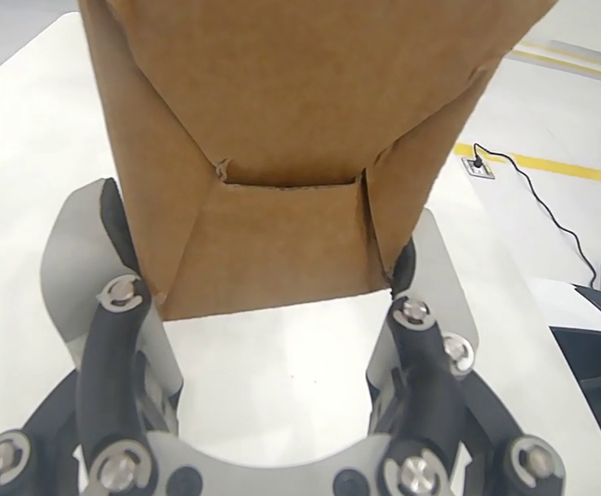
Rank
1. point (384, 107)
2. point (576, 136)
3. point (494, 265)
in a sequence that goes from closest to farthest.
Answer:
point (384, 107)
point (494, 265)
point (576, 136)

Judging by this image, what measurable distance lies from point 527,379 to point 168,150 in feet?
1.15

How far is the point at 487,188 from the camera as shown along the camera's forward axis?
5.529 feet

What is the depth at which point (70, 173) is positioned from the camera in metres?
0.34

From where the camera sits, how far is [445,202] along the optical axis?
1.539ft

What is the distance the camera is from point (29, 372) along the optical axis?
0.751ft

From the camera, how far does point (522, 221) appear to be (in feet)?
5.20

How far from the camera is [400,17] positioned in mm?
67

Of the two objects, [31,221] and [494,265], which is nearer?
[31,221]

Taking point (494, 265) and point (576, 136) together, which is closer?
point (494, 265)

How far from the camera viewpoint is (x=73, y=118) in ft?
1.29

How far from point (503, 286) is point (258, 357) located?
0.847ft

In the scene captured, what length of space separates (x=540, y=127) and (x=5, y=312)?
8.438 ft

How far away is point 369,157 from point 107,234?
69mm

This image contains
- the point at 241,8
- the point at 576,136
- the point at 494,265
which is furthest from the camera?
the point at 576,136

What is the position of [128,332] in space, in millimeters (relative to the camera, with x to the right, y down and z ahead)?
(-36, 18, 82)

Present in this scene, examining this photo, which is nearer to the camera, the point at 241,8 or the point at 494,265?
the point at 241,8

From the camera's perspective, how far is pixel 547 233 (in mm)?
1570

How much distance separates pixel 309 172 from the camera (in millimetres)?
91

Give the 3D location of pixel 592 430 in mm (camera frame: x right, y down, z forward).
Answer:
(223, 139, 314)

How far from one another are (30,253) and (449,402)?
30.9cm

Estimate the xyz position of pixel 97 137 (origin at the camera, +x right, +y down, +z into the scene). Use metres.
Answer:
(-0.212, -0.114, 0.384)

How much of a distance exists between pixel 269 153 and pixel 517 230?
1676 millimetres
